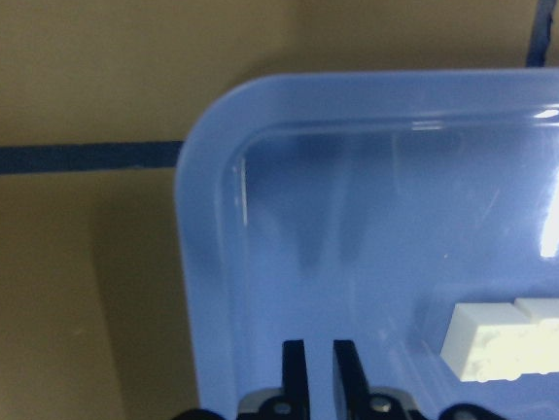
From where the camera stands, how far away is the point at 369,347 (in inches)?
8.67

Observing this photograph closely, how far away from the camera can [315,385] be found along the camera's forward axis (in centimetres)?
22.3

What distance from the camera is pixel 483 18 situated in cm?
17.0

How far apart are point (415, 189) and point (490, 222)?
0.143ft

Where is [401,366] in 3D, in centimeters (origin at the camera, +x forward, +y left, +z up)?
(22.9, -6.2, -7.9)

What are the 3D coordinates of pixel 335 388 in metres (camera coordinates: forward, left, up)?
(0.149, -0.019, -0.059)

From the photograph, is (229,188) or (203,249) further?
(229,188)

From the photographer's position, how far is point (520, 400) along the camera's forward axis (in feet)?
0.846

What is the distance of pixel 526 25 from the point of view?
175 mm

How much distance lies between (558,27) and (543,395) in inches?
7.99

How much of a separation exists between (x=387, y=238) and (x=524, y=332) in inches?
3.18

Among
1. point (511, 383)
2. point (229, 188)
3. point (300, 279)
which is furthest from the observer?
point (511, 383)

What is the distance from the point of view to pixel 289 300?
0.200 m

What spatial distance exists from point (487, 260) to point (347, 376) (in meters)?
0.117

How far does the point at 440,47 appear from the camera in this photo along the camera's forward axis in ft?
0.562

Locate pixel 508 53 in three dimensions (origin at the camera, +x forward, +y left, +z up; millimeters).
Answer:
(178, -91, 62)

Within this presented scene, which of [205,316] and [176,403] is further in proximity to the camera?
[176,403]

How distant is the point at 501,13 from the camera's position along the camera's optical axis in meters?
0.171

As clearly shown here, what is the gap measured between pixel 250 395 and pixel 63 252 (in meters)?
0.096

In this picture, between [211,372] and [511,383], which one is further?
[511,383]

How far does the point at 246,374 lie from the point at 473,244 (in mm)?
122

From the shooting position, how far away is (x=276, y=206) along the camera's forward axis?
0.595ft

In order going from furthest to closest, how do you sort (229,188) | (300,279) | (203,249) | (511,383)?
(511,383)
(300,279)
(229,188)
(203,249)
